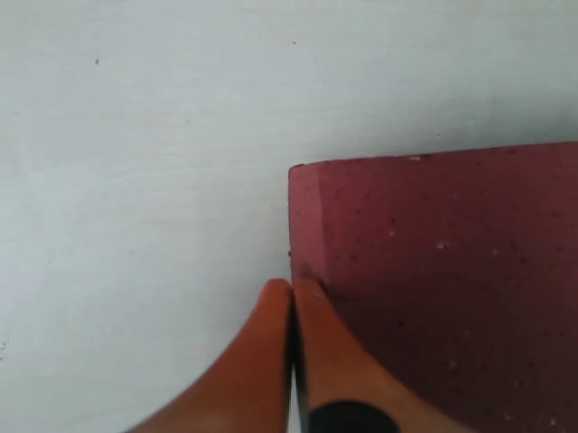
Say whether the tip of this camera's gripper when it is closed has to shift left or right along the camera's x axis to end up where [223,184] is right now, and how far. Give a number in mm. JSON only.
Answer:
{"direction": "left", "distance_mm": 27}

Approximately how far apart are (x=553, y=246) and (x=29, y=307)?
17.0cm

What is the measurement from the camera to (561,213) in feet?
0.380

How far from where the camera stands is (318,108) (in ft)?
0.605

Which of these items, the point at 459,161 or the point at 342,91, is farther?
the point at 342,91

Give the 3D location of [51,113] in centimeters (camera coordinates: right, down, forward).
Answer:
(-8.5, -3.0, 16.1)

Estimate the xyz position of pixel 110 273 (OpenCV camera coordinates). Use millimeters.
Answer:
(-67, 29, 168)

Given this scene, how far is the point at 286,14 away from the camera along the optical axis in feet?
0.590

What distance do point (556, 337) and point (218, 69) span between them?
0.142 m

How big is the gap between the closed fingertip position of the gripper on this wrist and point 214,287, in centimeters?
6.6

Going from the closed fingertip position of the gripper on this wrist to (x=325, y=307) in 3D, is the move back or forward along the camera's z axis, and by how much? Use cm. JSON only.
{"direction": "back", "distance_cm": 2.2}

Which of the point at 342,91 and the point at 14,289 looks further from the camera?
the point at 342,91

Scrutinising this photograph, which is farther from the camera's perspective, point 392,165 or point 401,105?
point 401,105

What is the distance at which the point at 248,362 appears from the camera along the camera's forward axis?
78 mm

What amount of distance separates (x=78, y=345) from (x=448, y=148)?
171 millimetres

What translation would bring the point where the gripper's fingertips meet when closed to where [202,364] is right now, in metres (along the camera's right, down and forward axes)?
(-0.035, 0.035, 0.058)

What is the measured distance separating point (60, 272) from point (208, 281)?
53mm

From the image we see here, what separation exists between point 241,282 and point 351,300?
0.266ft

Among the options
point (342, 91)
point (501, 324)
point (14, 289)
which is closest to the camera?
point (501, 324)

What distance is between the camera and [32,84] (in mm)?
159

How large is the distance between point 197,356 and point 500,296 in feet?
0.385

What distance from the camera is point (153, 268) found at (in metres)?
0.171

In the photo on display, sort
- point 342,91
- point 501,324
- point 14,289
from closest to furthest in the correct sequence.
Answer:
point 501,324 → point 14,289 → point 342,91

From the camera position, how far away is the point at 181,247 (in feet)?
0.570

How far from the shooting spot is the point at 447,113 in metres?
0.198

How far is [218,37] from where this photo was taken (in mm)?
174

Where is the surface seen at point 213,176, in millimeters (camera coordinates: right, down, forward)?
(-29, -8, 175)
